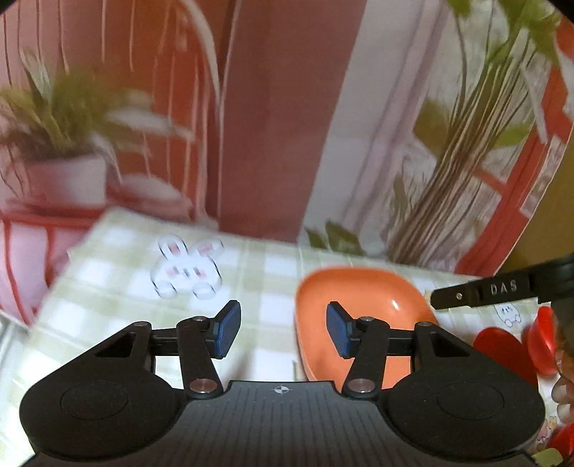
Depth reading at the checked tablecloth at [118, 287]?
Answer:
22.4 cm.
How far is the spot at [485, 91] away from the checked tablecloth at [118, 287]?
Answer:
42.7 cm.
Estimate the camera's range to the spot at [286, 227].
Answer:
32.3 cm.
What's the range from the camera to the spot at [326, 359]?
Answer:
22.9 cm.
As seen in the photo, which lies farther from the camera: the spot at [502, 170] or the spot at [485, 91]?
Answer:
The spot at [502, 170].
